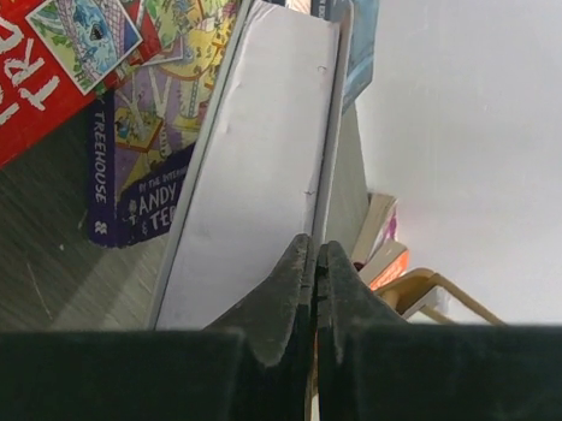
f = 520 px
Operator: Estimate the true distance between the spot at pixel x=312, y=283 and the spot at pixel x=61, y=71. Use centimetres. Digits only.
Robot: 15.4
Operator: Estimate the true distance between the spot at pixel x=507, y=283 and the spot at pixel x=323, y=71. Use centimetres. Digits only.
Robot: 80.9
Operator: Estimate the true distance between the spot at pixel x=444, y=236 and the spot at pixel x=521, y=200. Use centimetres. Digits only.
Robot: 16.1
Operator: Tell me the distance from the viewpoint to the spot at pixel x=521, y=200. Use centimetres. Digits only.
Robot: 69.9
